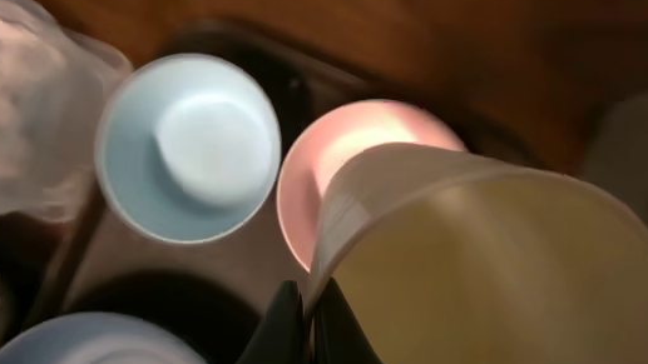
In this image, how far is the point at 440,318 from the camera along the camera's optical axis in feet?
0.464

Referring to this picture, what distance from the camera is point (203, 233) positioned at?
0.261 metres

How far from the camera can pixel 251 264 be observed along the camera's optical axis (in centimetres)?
29.8

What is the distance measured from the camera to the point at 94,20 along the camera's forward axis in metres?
0.310

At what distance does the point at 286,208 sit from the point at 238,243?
2.62 inches

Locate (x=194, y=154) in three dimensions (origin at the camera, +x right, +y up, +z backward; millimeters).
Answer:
(-97, 21, -299)

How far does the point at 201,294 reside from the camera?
0.299 metres

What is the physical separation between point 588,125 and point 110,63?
0.355 m

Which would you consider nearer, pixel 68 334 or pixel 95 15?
pixel 68 334

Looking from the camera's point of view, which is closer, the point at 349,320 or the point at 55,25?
the point at 349,320

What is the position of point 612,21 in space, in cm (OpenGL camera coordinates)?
(20.6, 11.5, -29.7)

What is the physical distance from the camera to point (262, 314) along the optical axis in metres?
0.297

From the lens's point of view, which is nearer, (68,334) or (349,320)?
(349,320)

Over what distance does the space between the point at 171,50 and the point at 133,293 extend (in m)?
0.188

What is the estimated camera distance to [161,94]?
0.280 meters

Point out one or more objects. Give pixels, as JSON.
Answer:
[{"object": "small white cup", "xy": [491, 265]}]

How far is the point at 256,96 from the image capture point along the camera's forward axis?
0.256 meters

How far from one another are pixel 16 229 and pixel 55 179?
0.053 meters
